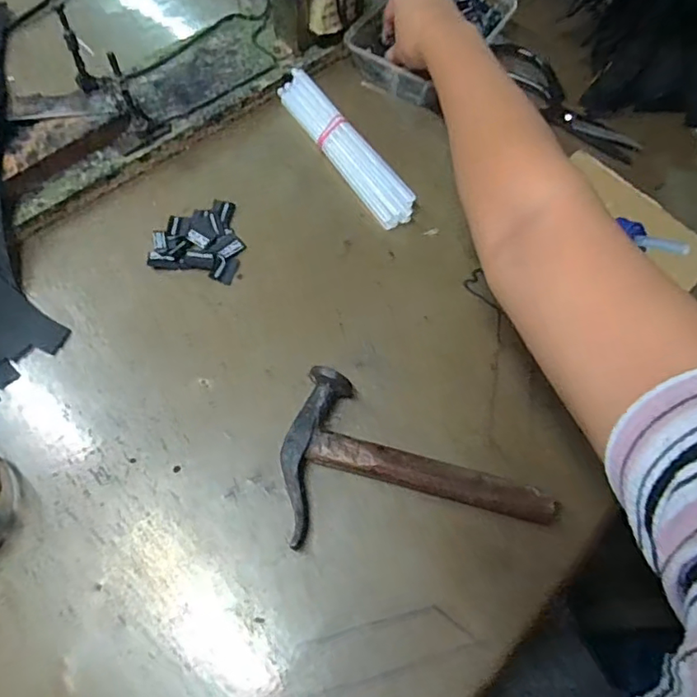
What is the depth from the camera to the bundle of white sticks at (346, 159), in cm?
49.9
